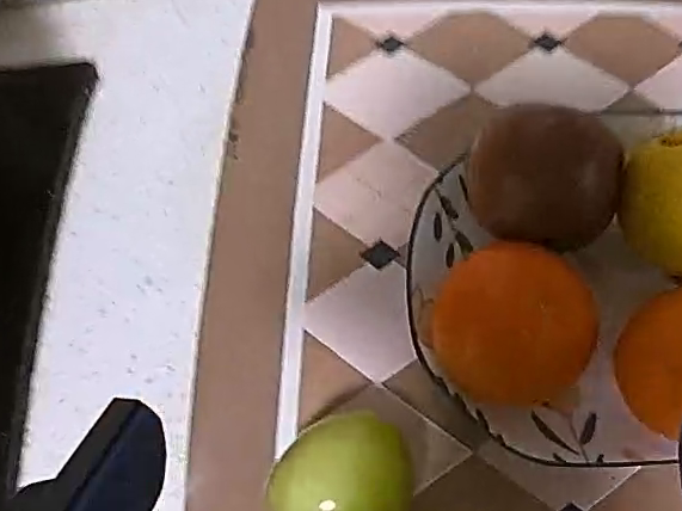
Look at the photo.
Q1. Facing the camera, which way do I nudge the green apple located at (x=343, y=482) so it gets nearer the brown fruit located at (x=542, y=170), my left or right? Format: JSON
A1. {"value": "left"}

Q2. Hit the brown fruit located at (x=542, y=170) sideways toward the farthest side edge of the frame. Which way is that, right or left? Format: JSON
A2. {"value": "left"}

